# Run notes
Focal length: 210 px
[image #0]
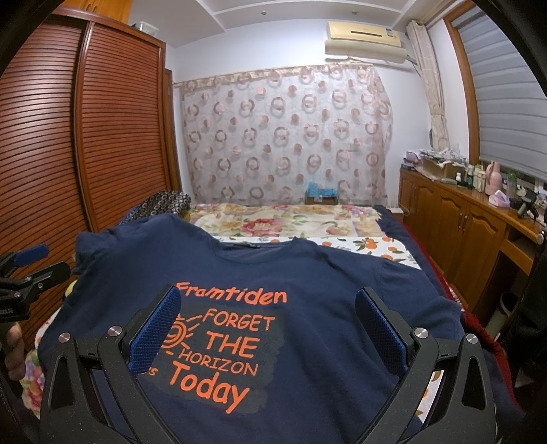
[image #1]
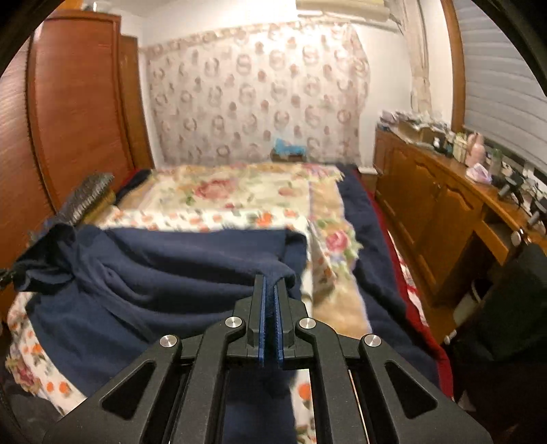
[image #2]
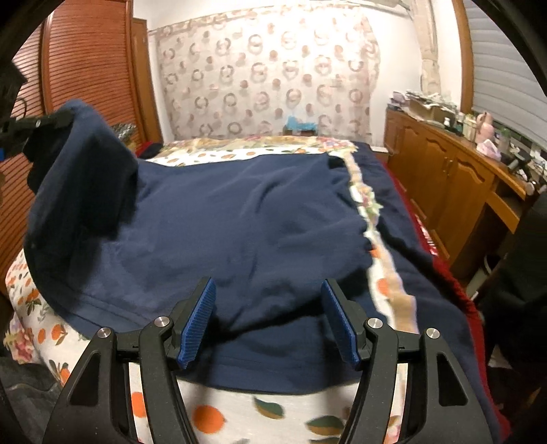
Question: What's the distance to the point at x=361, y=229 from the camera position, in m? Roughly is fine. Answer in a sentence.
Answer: The z-distance from the camera to the point at x=361, y=229 is 0.15 m.

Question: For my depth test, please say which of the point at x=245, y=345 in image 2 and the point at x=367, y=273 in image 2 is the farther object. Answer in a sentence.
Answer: Depth comparison of the point at x=245, y=345 in image 2 and the point at x=367, y=273 in image 2: the farther is the point at x=367, y=273 in image 2.

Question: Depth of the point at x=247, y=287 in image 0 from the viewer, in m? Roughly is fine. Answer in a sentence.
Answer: The estimated depth of the point at x=247, y=287 in image 0 from the camera is 0.32 m.

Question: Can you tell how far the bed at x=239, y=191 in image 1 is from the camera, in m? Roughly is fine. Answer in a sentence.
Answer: In camera coordinates, the bed at x=239, y=191 in image 1 has a depth of 1.15 m.

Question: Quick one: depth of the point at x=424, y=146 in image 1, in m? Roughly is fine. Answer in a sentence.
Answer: The picture puts the point at x=424, y=146 in image 1 at a depth of 1.10 m.

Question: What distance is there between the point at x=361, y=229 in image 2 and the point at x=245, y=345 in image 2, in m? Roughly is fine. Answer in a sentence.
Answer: A string stretched from the point at x=361, y=229 in image 2 to the point at x=245, y=345 in image 2 would measure 0.12 m.

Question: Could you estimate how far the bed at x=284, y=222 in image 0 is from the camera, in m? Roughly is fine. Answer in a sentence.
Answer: The bed at x=284, y=222 in image 0 is at a depth of 1.30 m.

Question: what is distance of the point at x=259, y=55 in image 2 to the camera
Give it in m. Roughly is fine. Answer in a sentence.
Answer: Measured from the camera, the point at x=259, y=55 in image 2 is 1.52 m away.

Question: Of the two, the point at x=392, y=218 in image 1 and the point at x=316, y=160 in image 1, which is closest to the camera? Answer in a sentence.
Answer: Measured from the camera, the closer of the point at x=392, y=218 in image 1 and the point at x=316, y=160 in image 1 is the point at x=392, y=218 in image 1.

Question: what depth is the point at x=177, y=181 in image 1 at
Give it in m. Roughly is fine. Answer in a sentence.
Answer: The point at x=177, y=181 in image 1 lies at roughly 1.30 m from the camera.

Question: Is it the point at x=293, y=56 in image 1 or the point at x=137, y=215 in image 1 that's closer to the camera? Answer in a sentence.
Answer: Of the two, the point at x=293, y=56 in image 1 and the point at x=137, y=215 in image 1, the one nearest the camera is the point at x=137, y=215 in image 1.

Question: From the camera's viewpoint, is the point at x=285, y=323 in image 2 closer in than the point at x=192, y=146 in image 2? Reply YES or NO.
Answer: YES

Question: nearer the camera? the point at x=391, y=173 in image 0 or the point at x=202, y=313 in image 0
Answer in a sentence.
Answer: Of the point at x=391, y=173 in image 0 and the point at x=202, y=313 in image 0, the lower depth value goes to the point at x=202, y=313 in image 0.

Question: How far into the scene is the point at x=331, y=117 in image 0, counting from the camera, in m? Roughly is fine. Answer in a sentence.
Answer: The point at x=331, y=117 in image 0 has a depth from the camera of 1.84 m.

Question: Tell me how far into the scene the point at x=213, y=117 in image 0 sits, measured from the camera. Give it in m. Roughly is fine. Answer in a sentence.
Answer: Relative to the camera, the point at x=213, y=117 in image 0 sits at a depth of 2.01 m.

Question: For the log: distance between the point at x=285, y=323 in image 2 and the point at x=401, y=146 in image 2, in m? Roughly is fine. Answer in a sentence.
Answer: The distance separating the point at x=285, y=323 in image 2 and the point at x=401, y=146 in image 2 is roughly 1.95 m.

